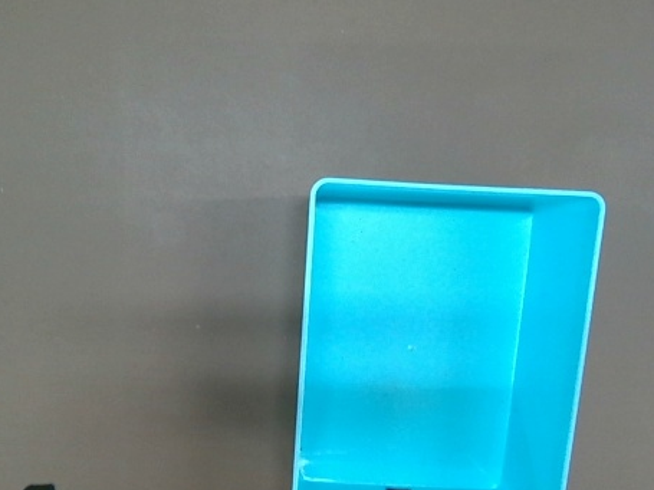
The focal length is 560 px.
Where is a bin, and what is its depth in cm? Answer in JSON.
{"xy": [559, 372], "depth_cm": 49.5}
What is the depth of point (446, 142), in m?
0.534
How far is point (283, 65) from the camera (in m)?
0.526
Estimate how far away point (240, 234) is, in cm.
54.9
